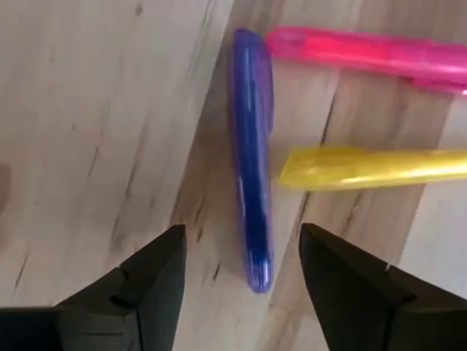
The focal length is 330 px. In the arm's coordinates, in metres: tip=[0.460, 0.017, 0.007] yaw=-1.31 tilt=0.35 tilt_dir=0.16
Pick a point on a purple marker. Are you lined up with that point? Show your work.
Purple marker: at (252, 152)
Spot straight below the gripper: (245, 236)
Gap right in the image ≈ 0.001 m
Gap up in the image ≈ 0.029 m
Image right, in the arm's axes = (cos(yaw), sin(yaw)) = (cos(-1.31), sin(-1.31)) = (0.258, -0.966)
Image up, in the arm's axes = (-sin(yaw), cos(yaw)) = (0.966, 0.258)
Move = gap right × image right + gap up × image up = 0.001 × (0.258, -0.966) + 0.029 × (0.966, 0.258) = (0.028, 0.007) m
New position = tip + move = (0.460, 0.017) + (0.028, 0.007) = (0.488, 0.024) m
Length of the move = √(0.028² + 0.007²) = 0.029 m
Lined up (within 0.02 m)? 0.029 ≥ 0.02, so no
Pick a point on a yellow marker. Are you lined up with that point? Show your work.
Yellow marker: at (396, 167)
Spot straight below the gripper: (245, 236)
Gap right in the image ≈ 0.053 m
Gap up in the image ≈ 0.024 m
Image right, in the arm's axes = (cos(yaw), sin(yaw)) = (cos(-1.31), sin(-1.31)) = (0.258, -0.966)
Image up, in the arm's axes = (-sin(yaw), cos(yaw)) = (0.966, 0.258)
Move = gap right × image right + gap up × image up = 0.053 × (0.258, -0.966) + 0.024 × (0.966, 0.258) = (0.037, -0.045) m
New position = tip + move = (0.460, 0.017) + (0.037, -0.045) = (0.497, -0.028) m
Length of the move = √(0.037² + (-0.045)²) = 0.058 m
Lined up (within 0.02 m)? 0.058 ≥ 0.02, so no
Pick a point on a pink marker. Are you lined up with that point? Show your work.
Pink marker: at (391, 57)
Spot straight below the gripper: (245, 236)
Gap right in the image ≈ 0.050 m
Gap up in the image ≈ 0.062 m
Image right, in the arm's axes = (cos(yaw), sin(yaw)) = (cos(-1.31), sin(-1.31)) = (0.258, -0.966)
Image up, in the arm's axes = (-sin(yaw), cos(yaw)) = (0.966, 0.258)
Move = gap right × image right + gap up × image up = 0.050 × (0.258, -0.966) + 0.062 × (0.966, 0.258) = (0.073, -0.032) m
New position = tip + move = (0.460, 0.017) + (0.073, -0.032) = (0.533, -0.015) m
Length of the move = √(0.073² + (-0.032)²) = 0.080 m
Lined up (within 0.02 m)? 0.080 ≥ 0.02, so no
